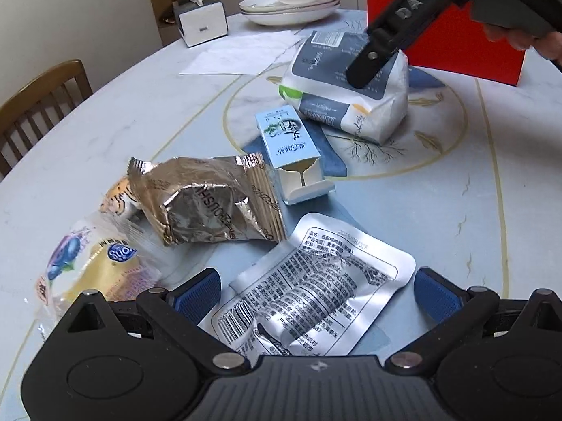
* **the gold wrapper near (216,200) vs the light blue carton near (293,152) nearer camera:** gold wrapper
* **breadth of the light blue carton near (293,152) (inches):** 1.2
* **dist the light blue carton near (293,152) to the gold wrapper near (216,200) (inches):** 2.3
